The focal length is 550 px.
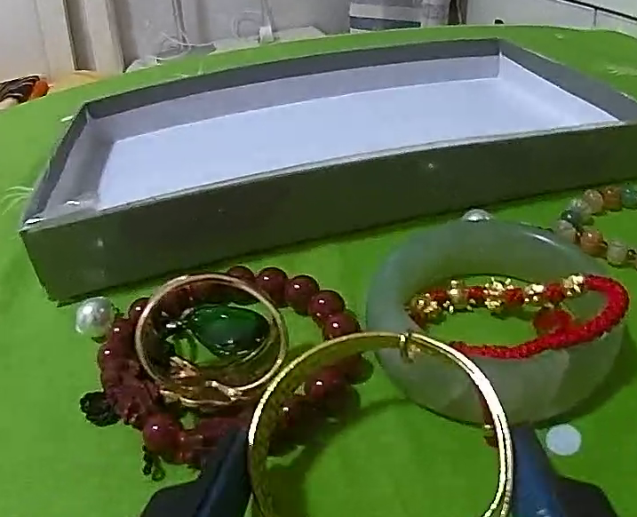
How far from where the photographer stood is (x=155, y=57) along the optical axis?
52.96 inches

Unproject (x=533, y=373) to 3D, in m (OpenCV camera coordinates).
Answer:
(0.053, 0.028, 0.127)

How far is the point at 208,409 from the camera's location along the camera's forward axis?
14.0cm

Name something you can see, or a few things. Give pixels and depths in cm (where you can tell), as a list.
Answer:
- red cord bracelet (521, 296)
- loose pearl (94, 320): 17.9 cm
- empty grey tray (346, 216): 21.2 cm
- jade bangle (559, 380)
- green pendant (221, 331): 16.9 cm

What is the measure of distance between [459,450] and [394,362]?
1.18 inches

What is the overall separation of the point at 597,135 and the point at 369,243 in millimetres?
116

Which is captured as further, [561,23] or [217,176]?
[561,23]

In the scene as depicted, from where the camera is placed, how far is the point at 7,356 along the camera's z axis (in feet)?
0.587

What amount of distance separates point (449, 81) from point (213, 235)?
242 mm

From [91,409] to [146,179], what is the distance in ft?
0.515

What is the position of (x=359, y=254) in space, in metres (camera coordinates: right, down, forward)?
(0.015, -0.002, 0.207)

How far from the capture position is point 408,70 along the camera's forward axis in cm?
36.1

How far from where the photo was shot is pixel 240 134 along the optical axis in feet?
1.032

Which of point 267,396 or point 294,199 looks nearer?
point 267,396

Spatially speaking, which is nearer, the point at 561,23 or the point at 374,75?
the point at 374,75

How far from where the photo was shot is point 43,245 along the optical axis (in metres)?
0.185

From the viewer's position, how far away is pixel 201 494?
90 millimetres

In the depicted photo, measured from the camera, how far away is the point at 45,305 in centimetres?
20.2
